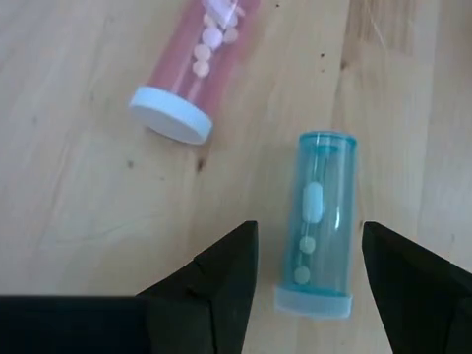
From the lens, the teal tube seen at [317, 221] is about 4.4 in away.
